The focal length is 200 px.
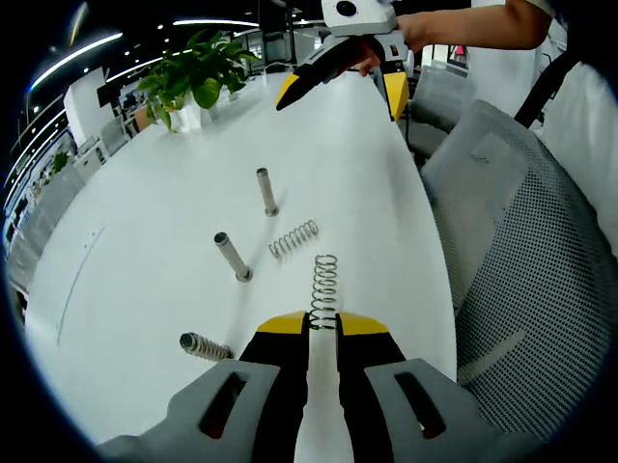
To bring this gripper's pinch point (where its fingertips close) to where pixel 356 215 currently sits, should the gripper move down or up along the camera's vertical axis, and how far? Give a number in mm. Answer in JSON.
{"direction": "up", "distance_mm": 71}

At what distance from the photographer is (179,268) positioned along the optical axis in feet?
0.619

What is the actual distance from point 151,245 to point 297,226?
20.8 cm

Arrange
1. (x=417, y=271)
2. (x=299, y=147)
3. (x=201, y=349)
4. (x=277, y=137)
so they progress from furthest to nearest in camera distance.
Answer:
(x=277, y=137), (x=299, y=147), (x=417, y=271), (x=201, y=349)

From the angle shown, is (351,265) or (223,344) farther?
(351,265)

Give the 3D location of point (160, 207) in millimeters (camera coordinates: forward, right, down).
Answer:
(259, -254, -29)

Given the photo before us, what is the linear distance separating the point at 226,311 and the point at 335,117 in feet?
1.569

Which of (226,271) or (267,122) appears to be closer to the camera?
(226,271)

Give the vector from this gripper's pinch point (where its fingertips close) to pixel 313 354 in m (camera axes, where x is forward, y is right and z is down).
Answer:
(0.023, -0.007, 0.042)

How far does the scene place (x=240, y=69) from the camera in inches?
19.18

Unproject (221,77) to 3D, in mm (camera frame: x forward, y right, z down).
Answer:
(429, -279, -431)

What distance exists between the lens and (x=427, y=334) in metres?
0.141

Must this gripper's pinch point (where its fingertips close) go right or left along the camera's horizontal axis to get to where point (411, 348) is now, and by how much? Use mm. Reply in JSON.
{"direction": "right", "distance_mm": 74}

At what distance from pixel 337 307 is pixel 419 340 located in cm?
8.0

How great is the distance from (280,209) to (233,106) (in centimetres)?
63.0

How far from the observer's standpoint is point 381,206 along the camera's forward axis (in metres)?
0.243

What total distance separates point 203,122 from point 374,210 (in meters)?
0.566

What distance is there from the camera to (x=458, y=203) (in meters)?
0.220

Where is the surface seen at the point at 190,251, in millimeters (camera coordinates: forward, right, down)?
(205, -148, 29)

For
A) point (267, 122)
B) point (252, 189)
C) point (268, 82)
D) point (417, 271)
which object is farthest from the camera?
point (268, 82)

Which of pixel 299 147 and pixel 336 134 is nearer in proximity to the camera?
pixel 299 147

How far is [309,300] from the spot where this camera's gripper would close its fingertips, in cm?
5.5

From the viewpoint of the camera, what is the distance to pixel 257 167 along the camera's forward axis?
1.017ft

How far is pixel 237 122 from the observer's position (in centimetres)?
47.5

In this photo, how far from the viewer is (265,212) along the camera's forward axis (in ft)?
0.786

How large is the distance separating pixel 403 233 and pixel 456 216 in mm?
85

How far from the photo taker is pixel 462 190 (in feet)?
0.708
